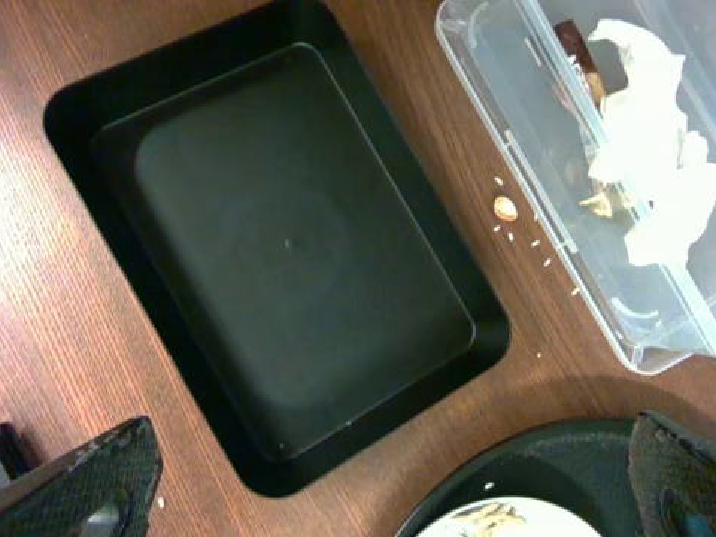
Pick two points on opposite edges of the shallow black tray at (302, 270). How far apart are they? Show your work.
True size ≈ 28.0 cm
Edge pixels: (173, 44), (390, 428)
Size in the image = √((390 − 173)² + (428 − 44)²) = 441 px
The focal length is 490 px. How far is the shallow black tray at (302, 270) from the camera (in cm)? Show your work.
Distance = focal length × true size / size in the image = 490 × 28.0 / 441 = 31.1 cm
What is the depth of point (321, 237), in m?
0.335
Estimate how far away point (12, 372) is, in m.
0.291
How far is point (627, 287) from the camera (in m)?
0.368
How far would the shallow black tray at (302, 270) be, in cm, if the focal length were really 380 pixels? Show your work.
Distance = focal length × true size / size in the image = 380 × 28.0 / 441 = 24.1 cm
